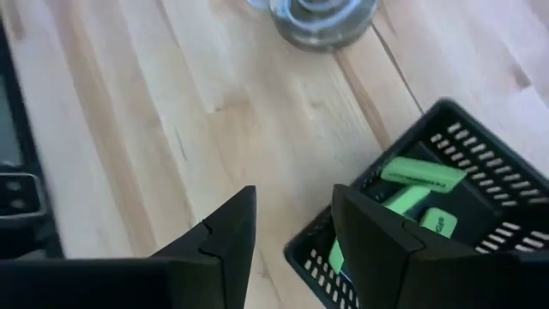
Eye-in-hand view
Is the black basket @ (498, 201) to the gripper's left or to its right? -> Right
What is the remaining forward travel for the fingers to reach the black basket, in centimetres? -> About 8.9 cm
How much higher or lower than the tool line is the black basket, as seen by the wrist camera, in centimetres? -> Down 5.4 cm
